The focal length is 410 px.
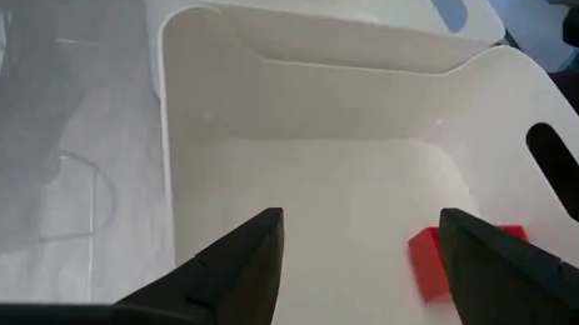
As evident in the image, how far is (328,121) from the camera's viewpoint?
0.237 m

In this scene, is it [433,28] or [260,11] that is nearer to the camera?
[260,11]

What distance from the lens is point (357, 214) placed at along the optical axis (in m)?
0.224

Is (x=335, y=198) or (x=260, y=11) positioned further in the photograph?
(x=335, y=198)

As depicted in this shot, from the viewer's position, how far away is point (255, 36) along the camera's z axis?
178 mm

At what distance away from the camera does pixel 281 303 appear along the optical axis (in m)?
0.184

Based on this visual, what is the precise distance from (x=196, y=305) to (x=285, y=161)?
0.566 ft

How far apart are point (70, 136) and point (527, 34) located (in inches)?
103.62

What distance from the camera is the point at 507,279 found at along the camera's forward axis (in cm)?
6.9

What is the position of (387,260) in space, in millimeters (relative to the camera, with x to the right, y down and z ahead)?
(52, 52, 212)

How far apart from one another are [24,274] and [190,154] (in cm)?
8.8

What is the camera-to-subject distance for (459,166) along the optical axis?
0.264m

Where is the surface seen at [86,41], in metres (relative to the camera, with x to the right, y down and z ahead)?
(-0.118, -0.070, 0.240)

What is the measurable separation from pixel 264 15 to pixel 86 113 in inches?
4.30

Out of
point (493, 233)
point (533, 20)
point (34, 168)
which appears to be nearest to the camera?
point (493, 233)

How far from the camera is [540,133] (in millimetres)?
218

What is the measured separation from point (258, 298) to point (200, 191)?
129 mm

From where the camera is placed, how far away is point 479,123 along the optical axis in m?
0.245

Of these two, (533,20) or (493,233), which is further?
(533,20)

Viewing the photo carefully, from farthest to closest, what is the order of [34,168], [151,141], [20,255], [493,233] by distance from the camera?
[151,141] → [34,168] → [20,255] → [493,233]

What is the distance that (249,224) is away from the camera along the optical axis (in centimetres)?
9.4

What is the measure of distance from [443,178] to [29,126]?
235 mm

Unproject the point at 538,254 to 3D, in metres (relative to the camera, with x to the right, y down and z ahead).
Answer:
(0.046, 0.017, 0.073)
